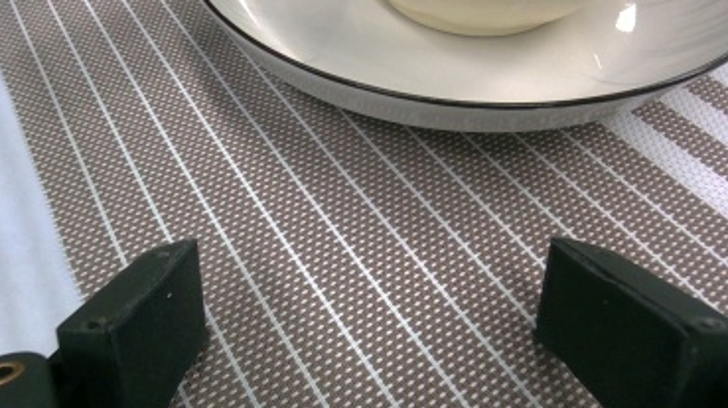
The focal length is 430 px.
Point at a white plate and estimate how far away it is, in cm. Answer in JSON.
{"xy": [553, 75], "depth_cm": 13.1}
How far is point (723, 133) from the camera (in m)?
0.13
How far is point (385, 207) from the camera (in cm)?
11.8
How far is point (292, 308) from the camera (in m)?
0.10
